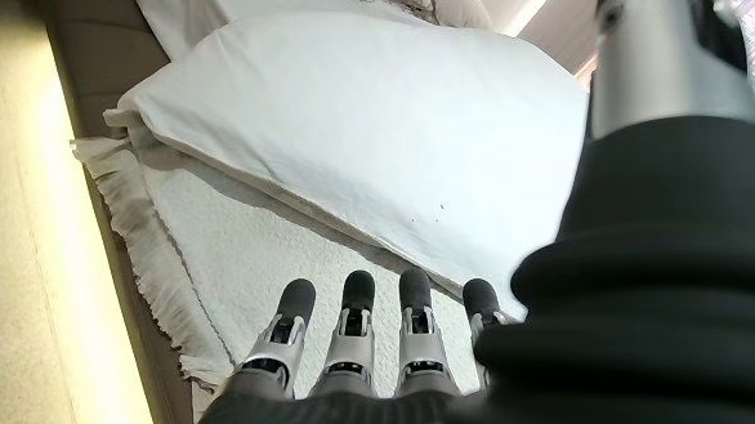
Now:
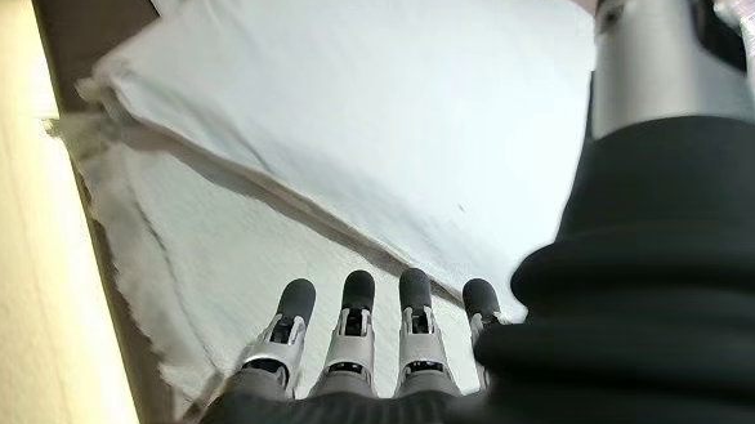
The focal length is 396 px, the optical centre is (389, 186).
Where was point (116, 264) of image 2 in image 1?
[136, 269]
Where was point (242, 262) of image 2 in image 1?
[254, 260]
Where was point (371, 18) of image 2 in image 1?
[361, 56]
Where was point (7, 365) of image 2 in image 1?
[16, 380]
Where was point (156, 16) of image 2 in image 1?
[167, 59]
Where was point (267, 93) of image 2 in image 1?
[274, 115]
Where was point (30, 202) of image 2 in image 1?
[41, 227]
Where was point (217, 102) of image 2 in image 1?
[230, 123]
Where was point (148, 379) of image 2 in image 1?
[165, 372]
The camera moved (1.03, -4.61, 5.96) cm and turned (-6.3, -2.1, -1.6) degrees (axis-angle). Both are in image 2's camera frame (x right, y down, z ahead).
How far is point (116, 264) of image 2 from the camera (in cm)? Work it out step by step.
Match in image 1: (136, 269)
Lens distortion: small
Corrected for the turn = (136, 269) rotated by (6.3, 2.1, 1.6) degrees = (158, 216)
Shift in y = 216 − 264 = -48 px
Pixels from centre = 216 − 186 = 30 px
Depth = (focal length × move down − pixels from centre × move ahead) ÷ shift = (396 × (-4.61) − 30 × 5.96) ÷ (-48) = (-1825.56 − 178.8) ÷ (-48) = -2004.36 ÷ (-48) = 41.8 cm
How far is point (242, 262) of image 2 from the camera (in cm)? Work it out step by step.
Match in image 1: (254, 260)
Lens distortion: small
Corrected for the turn = (254, 260) rotated by (6.3, 2.1, 1.6) degrees = (270, 212)
Shift in y = 212 − 262 = -50 px
Pixels from centre = 212 − 186 = 26 px
Depth = (focal length × move down − pixels from centre × move ahead) ÷ shift = (396 × (-4.61) − 26 × 5.96) ÷ (-50) = (-1825.56 − 154.96) ÷ (-50) = -1980.52 ÷ (-50) = 39.6 cm
